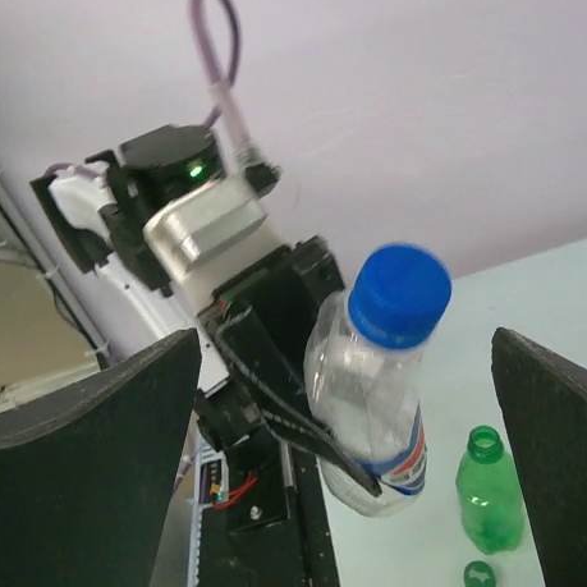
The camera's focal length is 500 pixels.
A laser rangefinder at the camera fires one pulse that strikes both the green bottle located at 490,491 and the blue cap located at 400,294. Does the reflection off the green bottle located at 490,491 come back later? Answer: yes
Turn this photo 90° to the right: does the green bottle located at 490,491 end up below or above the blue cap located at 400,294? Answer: below
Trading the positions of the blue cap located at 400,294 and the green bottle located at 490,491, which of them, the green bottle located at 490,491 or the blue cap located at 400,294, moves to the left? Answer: the green bottle
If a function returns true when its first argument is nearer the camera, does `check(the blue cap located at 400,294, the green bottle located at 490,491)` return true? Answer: yes
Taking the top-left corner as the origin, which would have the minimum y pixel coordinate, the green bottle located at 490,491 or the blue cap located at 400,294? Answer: the blue cap
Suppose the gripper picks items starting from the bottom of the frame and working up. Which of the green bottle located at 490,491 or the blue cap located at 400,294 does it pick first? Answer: the green bottle
